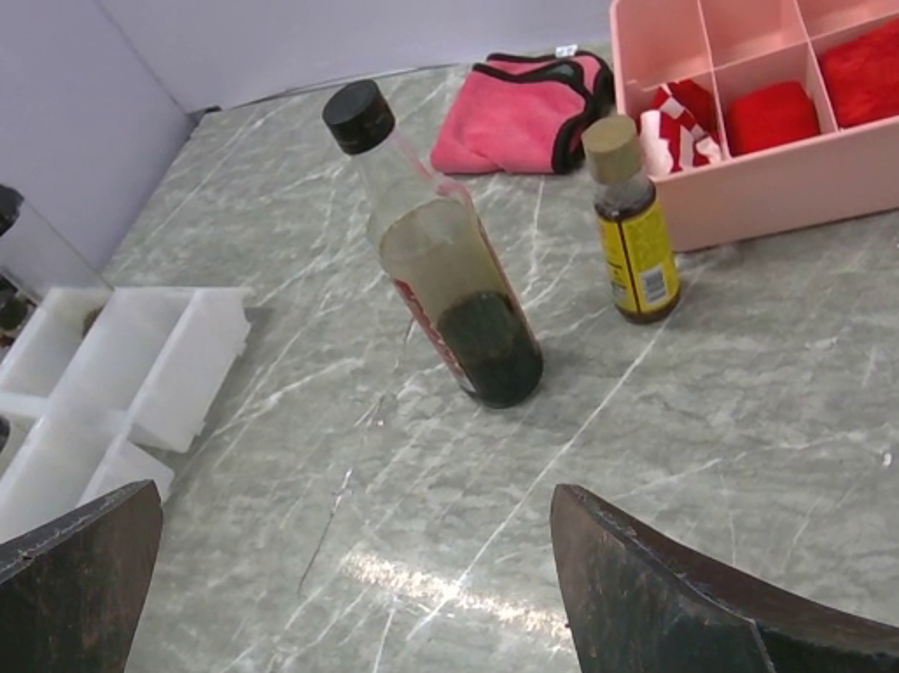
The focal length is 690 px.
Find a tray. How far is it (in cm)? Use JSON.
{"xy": [733, 44], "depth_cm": 57.1}
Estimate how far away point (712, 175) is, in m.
0.429
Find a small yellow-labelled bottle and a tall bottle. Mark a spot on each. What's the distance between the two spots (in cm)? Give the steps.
Small yellow-labelled bottle: pixel (632, 219), depth: about 41.2 cm
Tall bottle: pixel (438, 257), depth: about 38.4 cm
Difference in the image plane: about 12.4 cm
Depth difference = 41.2 - 38.4 = 2.8 cm
Total distance = sqrt(difference in the image plane^2 + depth difference^2) = sqrt(12.4^2 + 2.8^2) = 12.7 cm
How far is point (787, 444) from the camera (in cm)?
40.3
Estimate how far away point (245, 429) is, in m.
0.620
